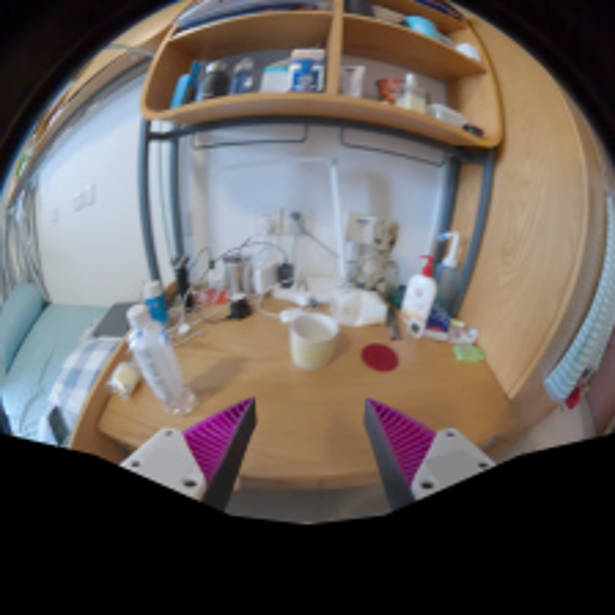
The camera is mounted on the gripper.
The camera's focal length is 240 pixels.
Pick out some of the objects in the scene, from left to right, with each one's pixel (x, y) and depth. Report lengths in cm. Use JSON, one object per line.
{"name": "clear plastic bottle", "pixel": [149, 347], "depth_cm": 26.0}
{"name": "blue bottle", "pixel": [155, 297], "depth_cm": 48.5}
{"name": "black power adapter", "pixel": [240, 308], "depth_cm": 58.3}
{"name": "black power adapter", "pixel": [286, 273], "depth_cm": 65.7}
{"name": "white power strip", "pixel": [300, 297], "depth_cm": 65.6}
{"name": "white cup", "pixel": [314, 336], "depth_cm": 51.3}
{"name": "white tissue pack", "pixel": [350, 306], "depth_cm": 57.4}
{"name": "plush toy", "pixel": [372, 267], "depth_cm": 63.9}
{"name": "red round coaster", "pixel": [380, 358], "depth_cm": 50.0}
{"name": "green sticky note", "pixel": [462, 352], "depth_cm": 49.2}

